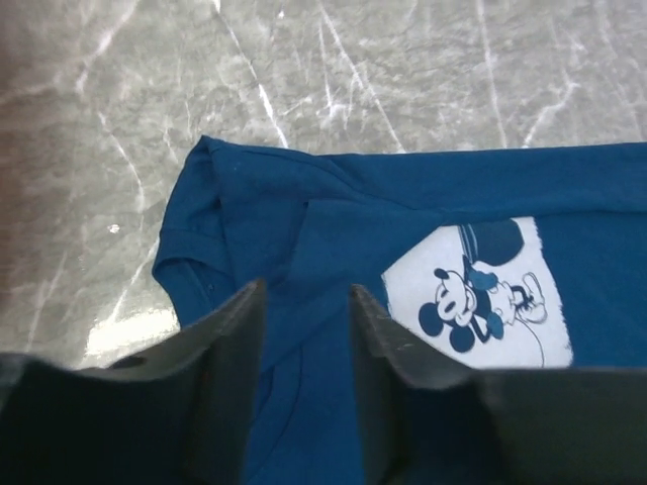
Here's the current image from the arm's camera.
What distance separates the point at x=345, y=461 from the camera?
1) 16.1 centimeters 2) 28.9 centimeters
2

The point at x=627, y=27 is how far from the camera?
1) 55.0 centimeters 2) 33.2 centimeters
1

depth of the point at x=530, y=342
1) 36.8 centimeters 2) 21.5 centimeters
1

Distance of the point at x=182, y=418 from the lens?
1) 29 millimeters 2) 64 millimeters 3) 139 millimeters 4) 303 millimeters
2

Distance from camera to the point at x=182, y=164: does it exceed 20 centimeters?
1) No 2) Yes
2

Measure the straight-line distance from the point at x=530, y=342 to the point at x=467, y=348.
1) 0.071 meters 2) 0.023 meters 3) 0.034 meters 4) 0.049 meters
1

